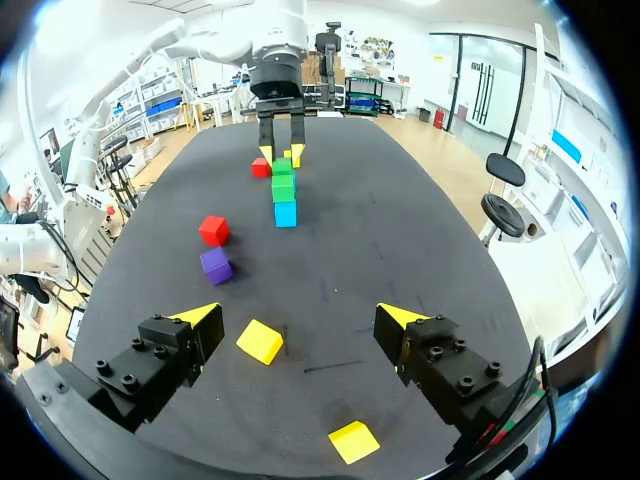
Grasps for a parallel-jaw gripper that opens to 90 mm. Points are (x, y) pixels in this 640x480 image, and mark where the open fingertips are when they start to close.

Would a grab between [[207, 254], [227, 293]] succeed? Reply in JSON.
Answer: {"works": true}

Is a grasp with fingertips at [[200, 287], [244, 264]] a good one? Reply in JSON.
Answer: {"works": true}

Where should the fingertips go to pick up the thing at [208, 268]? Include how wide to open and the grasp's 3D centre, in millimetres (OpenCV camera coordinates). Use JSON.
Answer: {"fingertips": [[202, 278], [237, 262]], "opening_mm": 51, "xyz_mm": [-108, 47, 245]}

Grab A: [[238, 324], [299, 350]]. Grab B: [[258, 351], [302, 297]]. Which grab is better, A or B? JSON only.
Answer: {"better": "A", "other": "finger_hits_object"}

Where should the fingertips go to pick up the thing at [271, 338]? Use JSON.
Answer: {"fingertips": [[240, 373], [284, 317]]}

